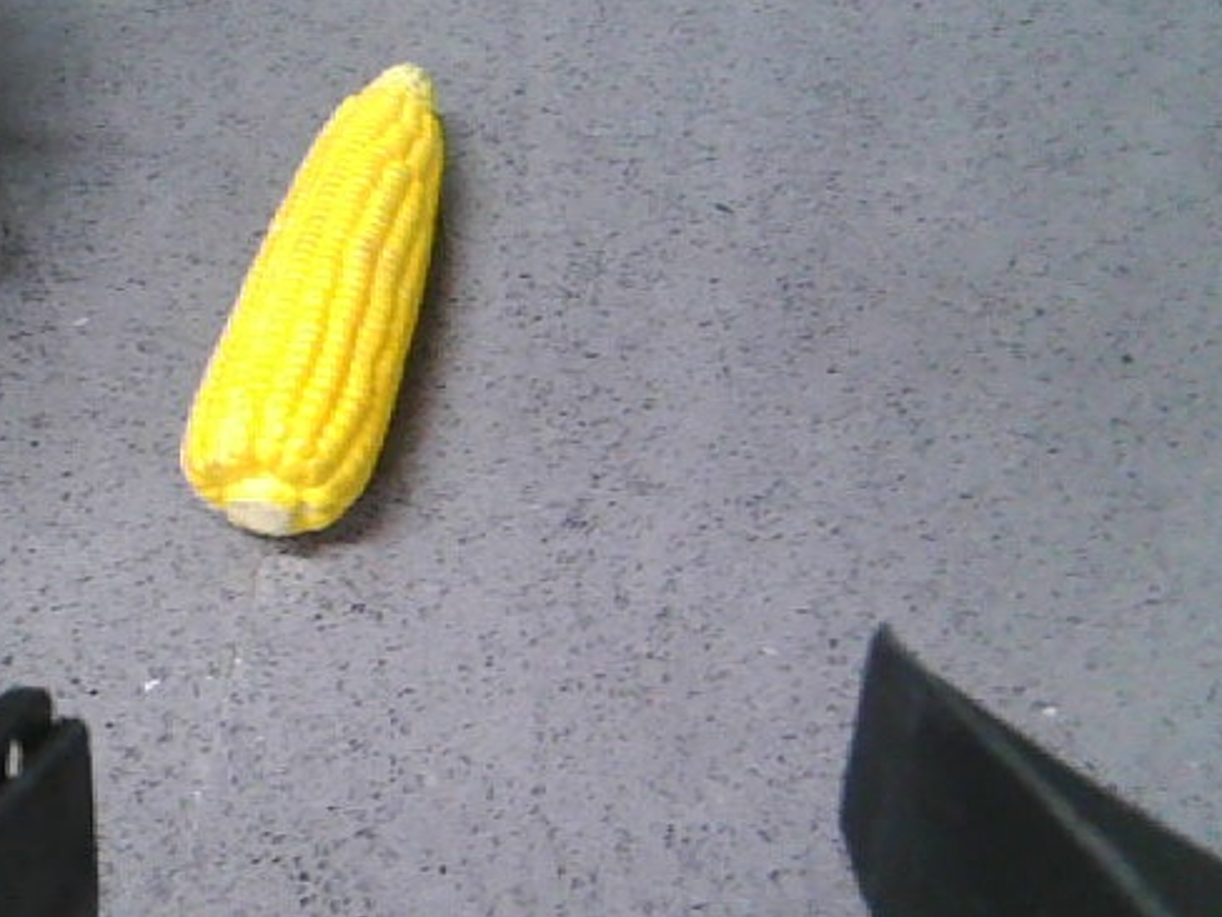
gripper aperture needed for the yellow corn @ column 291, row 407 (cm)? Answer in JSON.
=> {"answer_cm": 4.9}
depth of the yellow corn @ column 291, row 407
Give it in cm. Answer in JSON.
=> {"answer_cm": 31.2}
